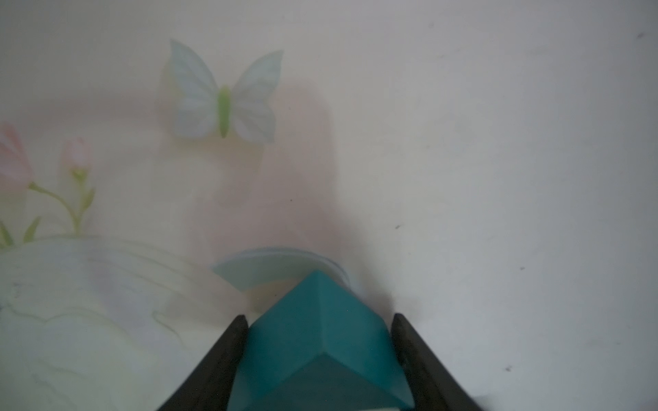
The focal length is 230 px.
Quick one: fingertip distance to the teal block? approx. 0.031 metres
